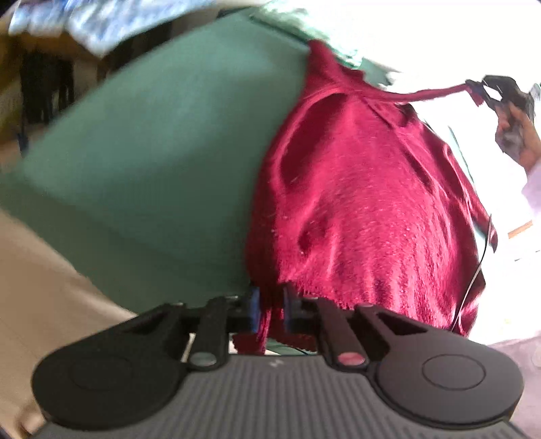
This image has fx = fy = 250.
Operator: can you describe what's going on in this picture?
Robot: a black gripper at the bottom of the view is reaching over a dark red piece of fabric spread on a green surface. at the upper right, another gripper seems to be holding a corner of the fabric and pulling it out to the side. the background is pale and blurry, with some patterned cloth at the top left.
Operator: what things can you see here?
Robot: a dark red cloth, a green surface, black grippers, a thin dark cable and some blurry patterned cloth.
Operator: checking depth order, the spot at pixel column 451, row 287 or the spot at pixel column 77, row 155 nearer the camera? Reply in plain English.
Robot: The spot at pixel column 77, row 155 is the nearer one.
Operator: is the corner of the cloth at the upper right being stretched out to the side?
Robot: yes, toward the right
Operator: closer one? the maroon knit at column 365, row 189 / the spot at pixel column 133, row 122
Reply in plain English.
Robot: It looks like the spot at pixel column 133, row 122 is nearer.
